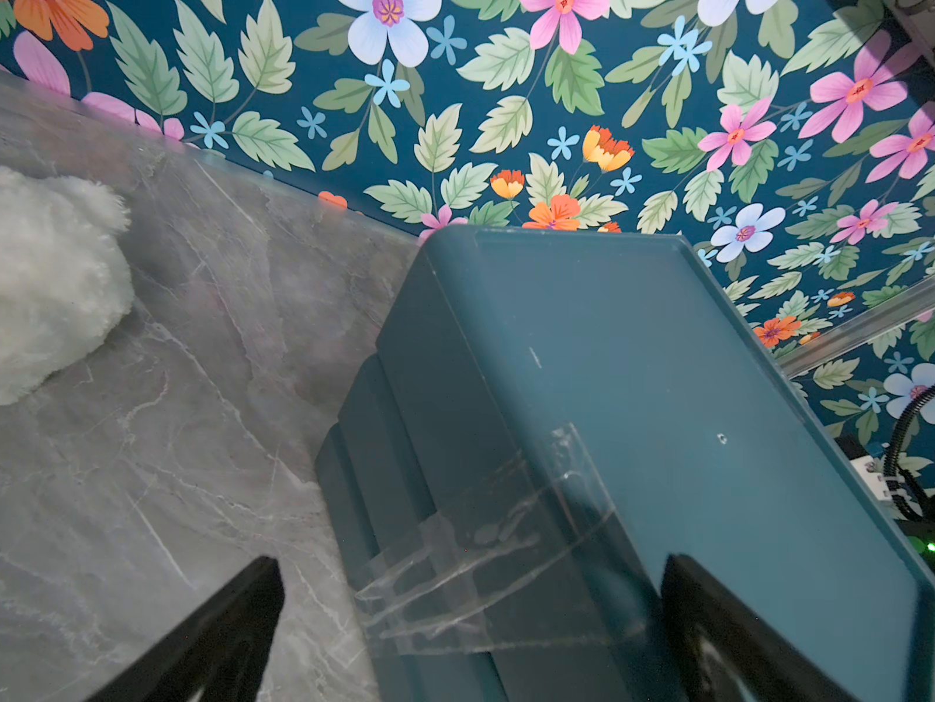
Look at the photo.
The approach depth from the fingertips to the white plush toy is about 10.6 cm.
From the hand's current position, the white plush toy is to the left.
